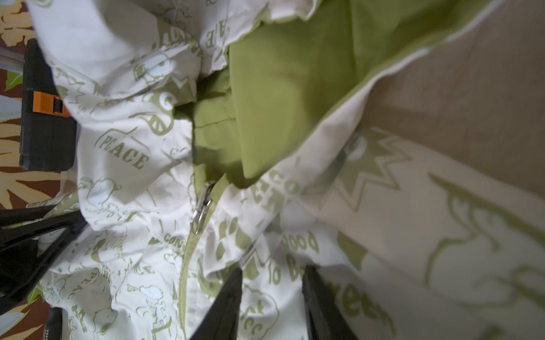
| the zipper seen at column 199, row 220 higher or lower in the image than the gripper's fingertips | Higher. |
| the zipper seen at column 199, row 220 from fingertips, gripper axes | 1.8 inches to the left, 0.3 inches up, 1.2 inches forward. |
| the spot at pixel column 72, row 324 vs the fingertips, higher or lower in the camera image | Lower. |
